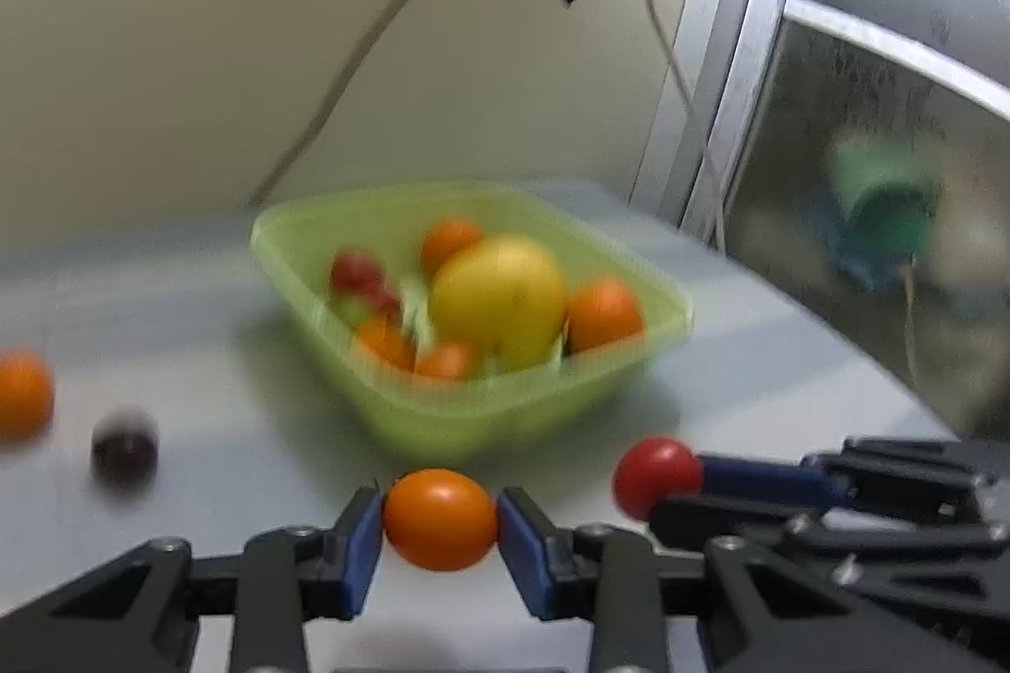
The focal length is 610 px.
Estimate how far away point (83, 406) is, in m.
0.24
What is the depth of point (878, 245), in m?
0.48
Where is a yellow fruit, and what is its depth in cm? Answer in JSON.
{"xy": [500, 300], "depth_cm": 25.5}
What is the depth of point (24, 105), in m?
0.31
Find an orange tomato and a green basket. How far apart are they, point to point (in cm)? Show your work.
Orange tomato: pixel (440, 519), depth ~ 13.9 cm
Green basket: pixel (630, 364), depth ~ 25.7 cm
Offset in the image plane ~ 8.8 cm
Depth offset = 25.7 - 13.9 = 11.8 cm
Straight-line distance = sqrt(offset in the image plane**2 + depth offset**2) = sqrt(8.8**2 + 11.8**2) = 14.7 cm
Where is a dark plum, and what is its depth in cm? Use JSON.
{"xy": [125, 450], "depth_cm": 20.2}
